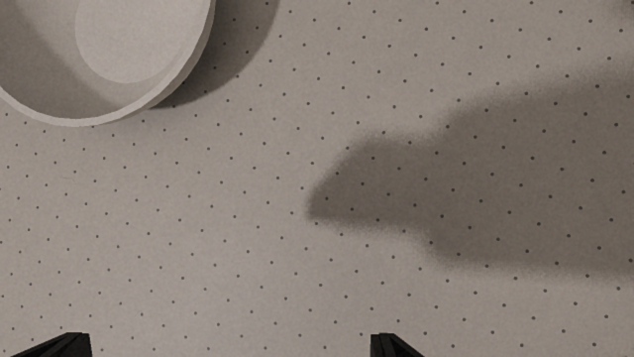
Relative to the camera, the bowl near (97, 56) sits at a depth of 18.7cm.
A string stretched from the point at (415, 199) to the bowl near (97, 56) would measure 16.0cm.
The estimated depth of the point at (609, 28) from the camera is 15.7cm.
